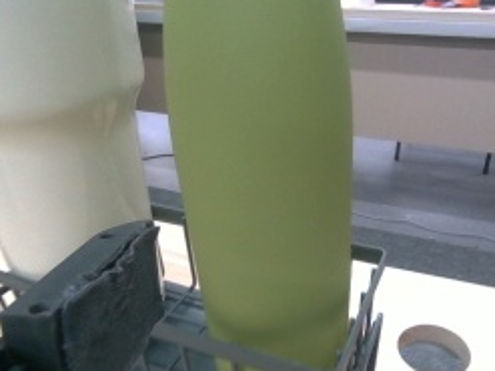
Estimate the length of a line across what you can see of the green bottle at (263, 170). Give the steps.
Physical size ~ 6.4 cm
Edge pixels: (177, 170), (351, 170)
Size in the image = 351 - 177 = 174 px
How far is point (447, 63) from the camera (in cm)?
129.2
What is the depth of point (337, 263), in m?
0.179
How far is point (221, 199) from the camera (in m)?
0.152
